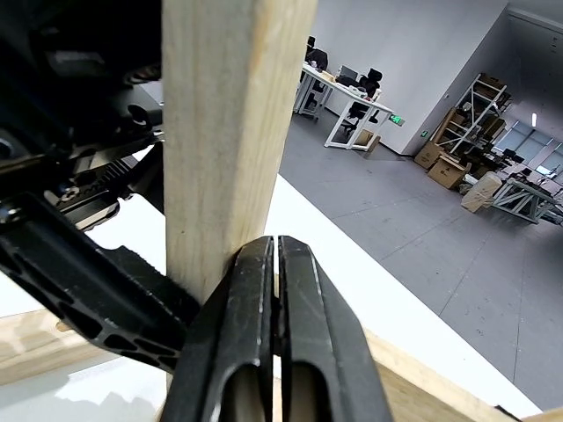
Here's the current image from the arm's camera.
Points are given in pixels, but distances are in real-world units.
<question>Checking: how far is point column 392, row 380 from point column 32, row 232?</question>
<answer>12.3 centimeters</answer>
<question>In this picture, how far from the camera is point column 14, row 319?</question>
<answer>15.8 centimeters</answer>
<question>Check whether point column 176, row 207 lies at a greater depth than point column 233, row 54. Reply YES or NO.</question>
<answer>YES</answer>
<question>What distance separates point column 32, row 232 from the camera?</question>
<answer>7.6 centimeters</answer>
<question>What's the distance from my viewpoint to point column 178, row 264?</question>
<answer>9.0 centimeters</answer>
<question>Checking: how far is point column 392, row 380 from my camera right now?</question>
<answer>9.3 centimeters</answer>
